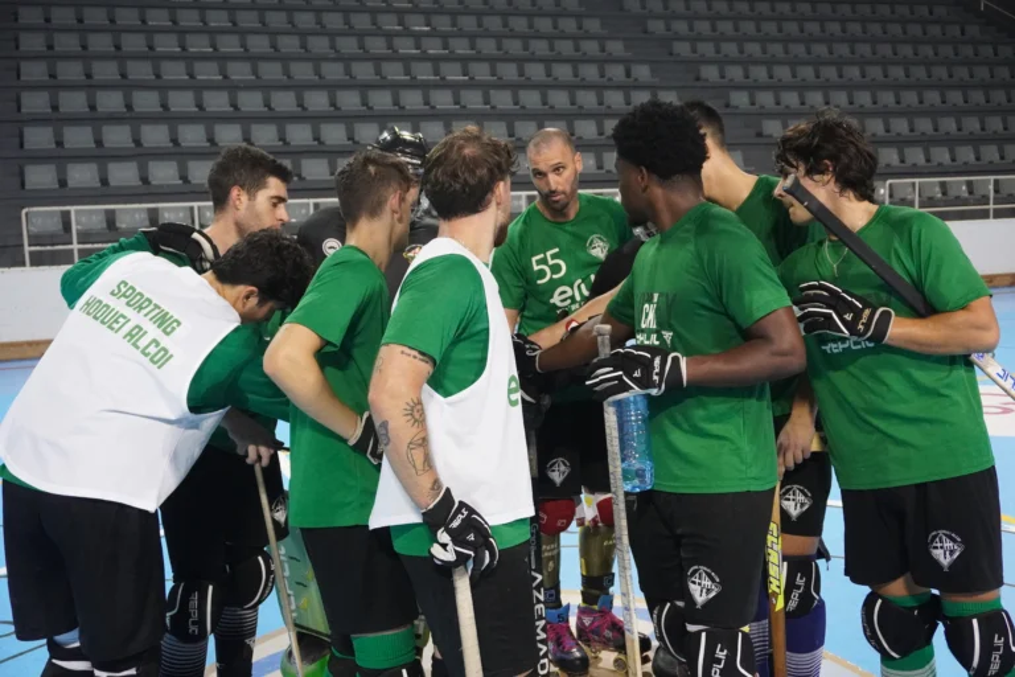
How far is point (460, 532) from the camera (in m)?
2.380
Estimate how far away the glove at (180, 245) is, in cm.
302.0
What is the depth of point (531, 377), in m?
2.985
